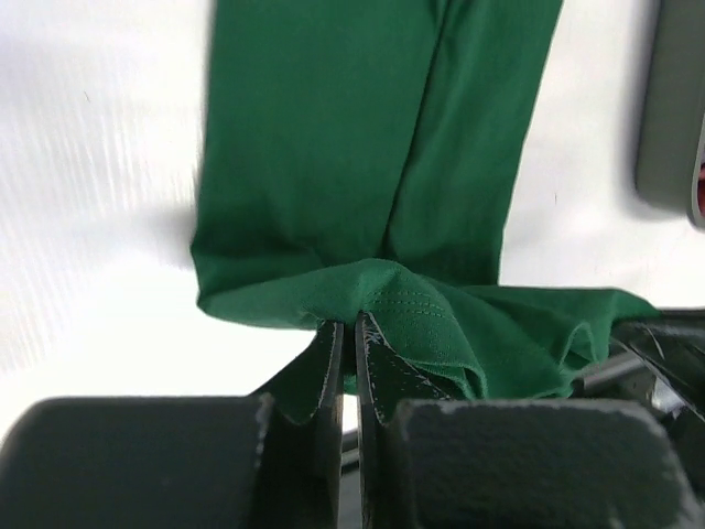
<question>Distance from the surface at (489, 136) to the green shirt at pixel (364, 165), in millimetres?</question>
<answer>98 mm</answer>
<question>How far does the camera sit from the surface at (44, 153), in millimetres?</question>
<answer>204 mm</answer>
<question>What's the camera's distance to the surface at (21, 409), in millimetres?</question>
<answer>229 mm</answer>
<question>How far into the scene is the green shirt at pixel (364, 165), counting from the camera, in millimetres?</question>
<answer>267 mm</answer>
